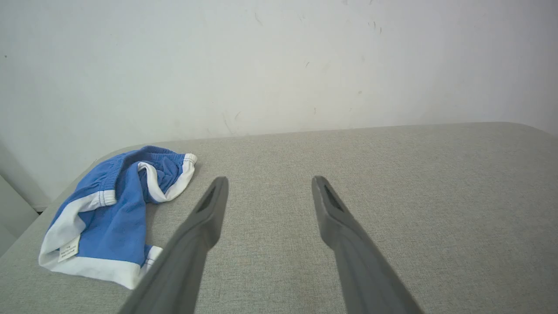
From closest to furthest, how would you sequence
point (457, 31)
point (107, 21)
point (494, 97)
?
1. point (107, 21)
2. point (457, 31)
3. point (494, 97)

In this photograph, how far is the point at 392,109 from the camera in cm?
64.7

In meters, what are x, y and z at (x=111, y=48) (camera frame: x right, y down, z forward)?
(-0.406, -0.255, 0.513)

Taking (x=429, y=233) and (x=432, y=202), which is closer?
(x=429, y=233)

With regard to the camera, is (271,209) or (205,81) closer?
(271,209)

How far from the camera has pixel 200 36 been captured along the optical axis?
1.676 ft

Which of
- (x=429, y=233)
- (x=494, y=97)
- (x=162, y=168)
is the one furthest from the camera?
(x=494, y=97)

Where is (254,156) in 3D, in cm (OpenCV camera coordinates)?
(-4.2, 0.9, 40.3)

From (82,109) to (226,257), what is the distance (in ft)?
2.151

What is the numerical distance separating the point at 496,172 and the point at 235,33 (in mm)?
582

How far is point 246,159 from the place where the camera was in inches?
15.61

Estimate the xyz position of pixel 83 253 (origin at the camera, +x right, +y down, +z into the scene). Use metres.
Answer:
(-0.217, 0.114, 0.232)

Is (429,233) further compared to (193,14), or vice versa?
(193,14)

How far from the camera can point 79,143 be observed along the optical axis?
656 mm

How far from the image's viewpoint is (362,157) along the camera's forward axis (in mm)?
378

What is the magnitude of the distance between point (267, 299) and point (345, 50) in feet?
1.826

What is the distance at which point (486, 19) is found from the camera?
51.2 centimetres

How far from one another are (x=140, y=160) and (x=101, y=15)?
0.402m

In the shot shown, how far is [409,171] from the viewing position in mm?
339

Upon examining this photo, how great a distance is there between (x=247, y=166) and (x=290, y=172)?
0.077 meters

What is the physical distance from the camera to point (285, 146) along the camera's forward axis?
16.98 inches

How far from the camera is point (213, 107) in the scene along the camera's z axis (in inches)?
24.21

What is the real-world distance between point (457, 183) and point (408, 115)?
1.346 feet
